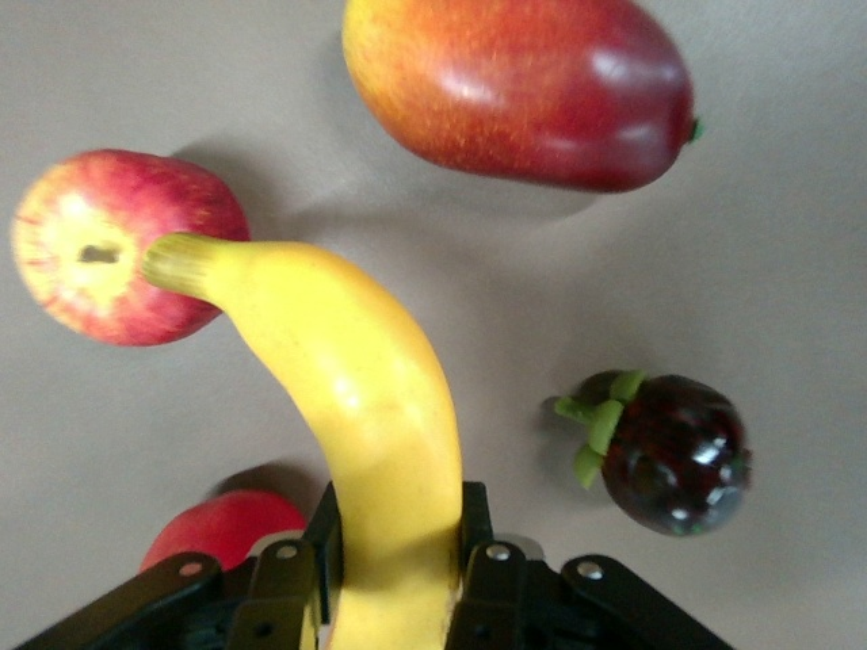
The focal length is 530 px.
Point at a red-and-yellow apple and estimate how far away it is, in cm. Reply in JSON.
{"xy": [117, 244], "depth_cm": 17.0}
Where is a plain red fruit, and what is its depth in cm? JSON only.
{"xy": [224, 527], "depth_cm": 21.6}
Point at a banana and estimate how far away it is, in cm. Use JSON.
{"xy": [365, 394], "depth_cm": 12.9}
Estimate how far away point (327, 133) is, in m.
0.215
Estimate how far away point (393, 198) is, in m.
0.220
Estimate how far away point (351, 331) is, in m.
0.131
